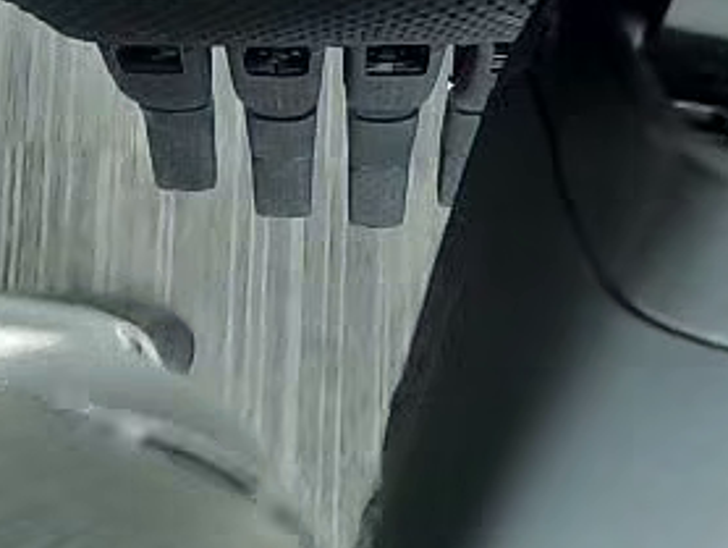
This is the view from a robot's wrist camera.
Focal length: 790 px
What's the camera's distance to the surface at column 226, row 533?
0.09 m
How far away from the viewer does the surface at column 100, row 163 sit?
0.57 m
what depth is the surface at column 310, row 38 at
0.10 m
